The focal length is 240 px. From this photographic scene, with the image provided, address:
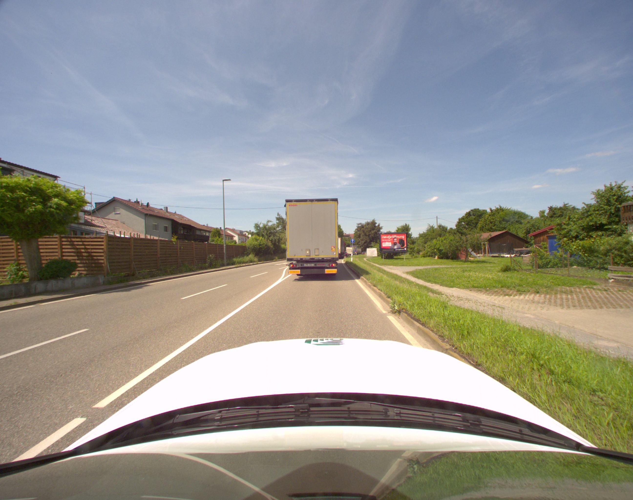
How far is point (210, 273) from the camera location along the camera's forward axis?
52.5ft

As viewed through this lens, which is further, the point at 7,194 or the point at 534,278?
the point at 534,278

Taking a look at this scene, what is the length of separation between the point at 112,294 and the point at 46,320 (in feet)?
11.5

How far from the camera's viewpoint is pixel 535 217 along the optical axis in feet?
165

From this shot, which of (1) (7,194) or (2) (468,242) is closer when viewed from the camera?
(1) (7,194)

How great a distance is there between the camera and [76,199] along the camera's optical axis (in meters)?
9.00

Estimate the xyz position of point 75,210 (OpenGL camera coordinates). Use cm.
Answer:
(-921, 140, -889)

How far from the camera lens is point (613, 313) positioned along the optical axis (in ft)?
21.7

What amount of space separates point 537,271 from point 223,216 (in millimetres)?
24288

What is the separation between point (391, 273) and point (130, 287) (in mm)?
15374

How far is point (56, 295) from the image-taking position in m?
8.05

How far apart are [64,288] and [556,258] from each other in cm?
2891

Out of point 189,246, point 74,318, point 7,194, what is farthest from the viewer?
point 189,246

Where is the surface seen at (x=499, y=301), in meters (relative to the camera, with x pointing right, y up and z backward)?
(6.33, -1.85, -8.39)

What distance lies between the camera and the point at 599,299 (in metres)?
8.27

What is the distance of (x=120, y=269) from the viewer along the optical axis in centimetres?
1146

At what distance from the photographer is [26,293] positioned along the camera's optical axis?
8002 mm

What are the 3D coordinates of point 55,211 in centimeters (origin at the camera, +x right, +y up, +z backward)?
(-930, 129, -829)

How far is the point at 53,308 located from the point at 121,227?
31.1 metres

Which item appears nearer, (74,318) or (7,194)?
(74,318)

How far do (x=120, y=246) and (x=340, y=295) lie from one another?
1115 centimetres

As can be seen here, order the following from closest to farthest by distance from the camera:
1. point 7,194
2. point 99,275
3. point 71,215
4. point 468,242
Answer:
point 7,194, point 71,215, point 99,275, point 468,242

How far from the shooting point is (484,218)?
5929 cm
